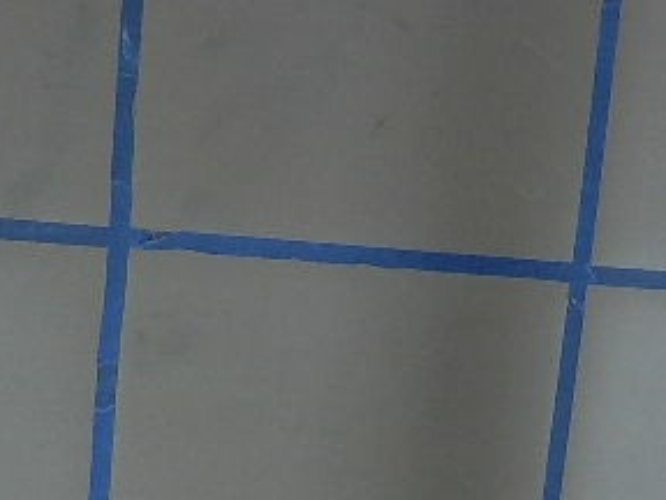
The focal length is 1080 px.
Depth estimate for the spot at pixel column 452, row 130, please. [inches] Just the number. 21.1
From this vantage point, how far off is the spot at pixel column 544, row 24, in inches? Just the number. 21.3
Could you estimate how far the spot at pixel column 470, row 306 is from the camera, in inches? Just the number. 21.4
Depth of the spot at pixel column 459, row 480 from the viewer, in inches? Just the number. 21.6
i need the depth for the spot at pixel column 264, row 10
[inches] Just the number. 20.2
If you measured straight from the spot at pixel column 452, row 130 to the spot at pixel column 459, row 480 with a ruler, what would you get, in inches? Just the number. 7.0
